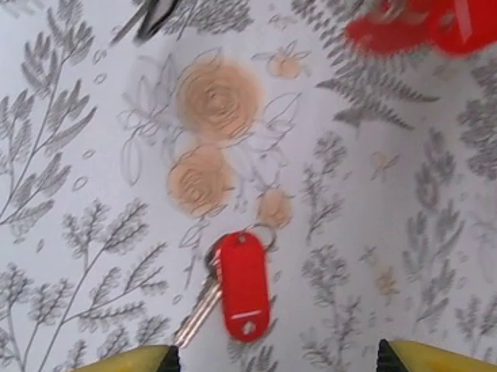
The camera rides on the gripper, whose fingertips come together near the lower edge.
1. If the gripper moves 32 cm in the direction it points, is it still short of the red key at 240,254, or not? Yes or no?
no
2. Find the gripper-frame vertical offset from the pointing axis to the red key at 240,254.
6.5 cm down
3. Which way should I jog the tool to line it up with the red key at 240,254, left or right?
left
